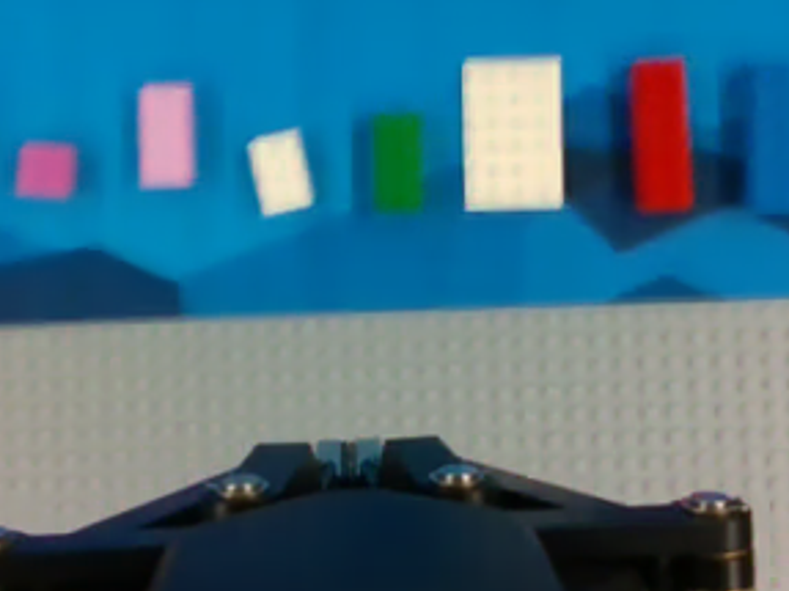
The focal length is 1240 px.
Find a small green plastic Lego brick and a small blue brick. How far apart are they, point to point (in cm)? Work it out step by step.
Small green plastic Lego brick: pixel (397, 130), depth ≈ 40.5 cm
Small blue brick: pixel (776, 100), depth ≈ 40.6 cm
Offset across the image ≈ 12.4 cm
Depth offset = 40.6 − 40.5 = 0.1 cm
Total distance = √(offset across the image² + depth offset²) = √(12.4² + 0.1²) = 12.4 cm
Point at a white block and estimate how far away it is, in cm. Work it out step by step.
Position in the image: (512, 138)
Opposite edges: (512, 59), (512, 210)
Size in the image = 210 − 59 = 151 px
Actual size ≈ 5.0 cm
Depth = focal length × actual size ÷ size in the image = 1240 × 5.0 ÷ 151 = 41.1 cm
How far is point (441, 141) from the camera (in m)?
0.41
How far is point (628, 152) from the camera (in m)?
0.41
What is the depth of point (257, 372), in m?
0.41
